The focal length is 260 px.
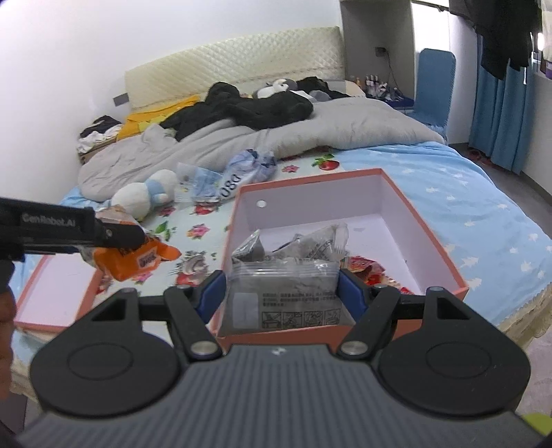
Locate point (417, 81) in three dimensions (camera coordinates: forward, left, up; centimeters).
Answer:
(149.5, -100.5, 96.7)

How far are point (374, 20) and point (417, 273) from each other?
2.14 metres

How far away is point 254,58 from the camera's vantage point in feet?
5.61

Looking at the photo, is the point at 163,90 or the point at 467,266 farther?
the point at 163,90

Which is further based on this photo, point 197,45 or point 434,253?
point 197,45

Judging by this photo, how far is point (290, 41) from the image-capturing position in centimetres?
166.1

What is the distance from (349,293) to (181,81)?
2106mm

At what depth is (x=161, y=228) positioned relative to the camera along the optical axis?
63.8 centimetres

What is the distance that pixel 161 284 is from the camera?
476 mm

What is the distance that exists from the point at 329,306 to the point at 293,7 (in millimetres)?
2216

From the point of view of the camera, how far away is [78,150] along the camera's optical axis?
1.56 m

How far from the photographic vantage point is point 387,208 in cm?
49.5

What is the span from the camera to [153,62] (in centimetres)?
161.3

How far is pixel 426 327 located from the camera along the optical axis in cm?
5.9

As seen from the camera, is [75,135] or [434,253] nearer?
[434,253]

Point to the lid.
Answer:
(55, 296)

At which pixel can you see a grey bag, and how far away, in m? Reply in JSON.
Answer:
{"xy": [283, 296], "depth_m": 0.124}

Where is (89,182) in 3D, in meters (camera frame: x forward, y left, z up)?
(0.918, 0.866, 0.138)

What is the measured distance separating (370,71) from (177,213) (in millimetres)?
1969

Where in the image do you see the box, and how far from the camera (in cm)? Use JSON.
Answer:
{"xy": [431, 241], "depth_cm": 31.7}
